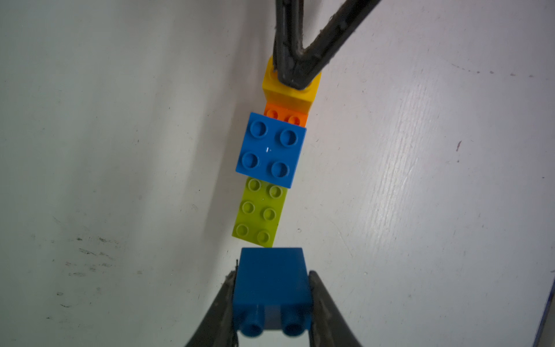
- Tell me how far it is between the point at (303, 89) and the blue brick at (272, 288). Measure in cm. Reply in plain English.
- Looks like 10.1 cm.
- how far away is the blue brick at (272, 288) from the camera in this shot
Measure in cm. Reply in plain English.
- Close to 7.8 cm.
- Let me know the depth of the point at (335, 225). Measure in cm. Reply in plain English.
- Depth: 19.6 cm.
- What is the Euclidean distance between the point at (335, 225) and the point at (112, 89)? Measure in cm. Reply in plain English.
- Around 27.3 cm.
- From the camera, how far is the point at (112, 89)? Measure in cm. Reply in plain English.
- I'd say 21.0 cm.
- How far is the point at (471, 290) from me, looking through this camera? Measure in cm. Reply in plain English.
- Roughly 18.9 cm from the viewpoint.
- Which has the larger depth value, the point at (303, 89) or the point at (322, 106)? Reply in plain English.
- It's the point at (322, 106).
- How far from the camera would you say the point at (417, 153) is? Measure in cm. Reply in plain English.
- The depth is 18.9 cm.
